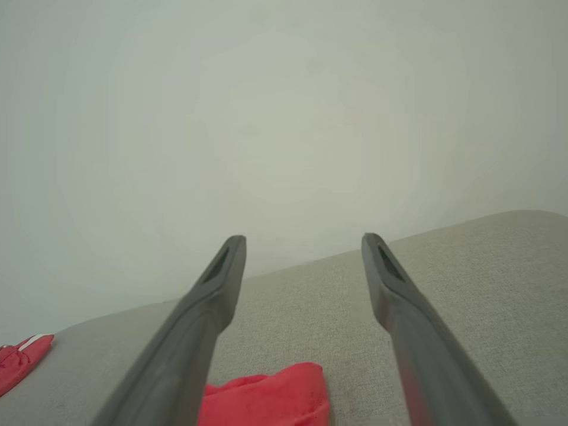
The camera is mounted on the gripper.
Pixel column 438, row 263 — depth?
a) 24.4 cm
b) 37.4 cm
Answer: b)
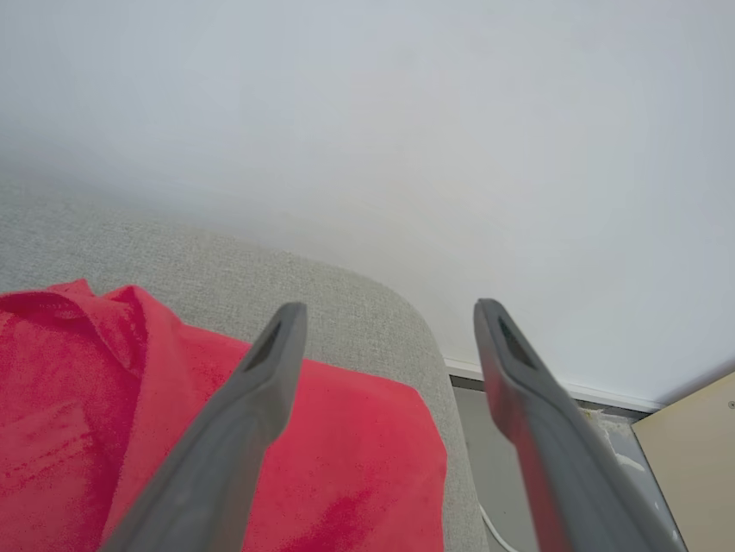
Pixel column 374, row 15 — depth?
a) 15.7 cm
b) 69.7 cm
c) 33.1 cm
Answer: c)
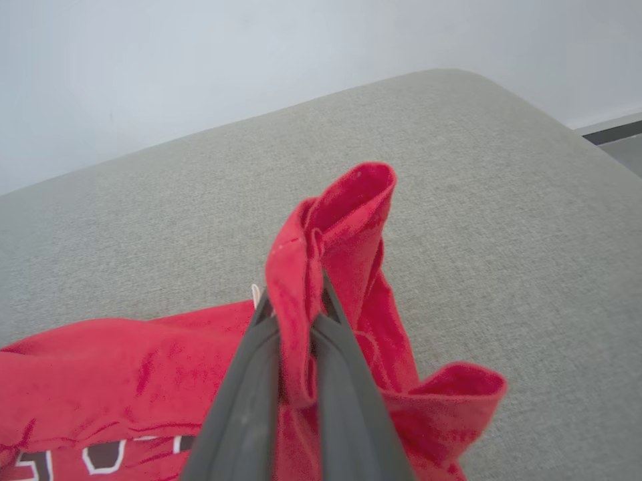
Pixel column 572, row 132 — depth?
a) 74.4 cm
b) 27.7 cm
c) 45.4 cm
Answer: b)
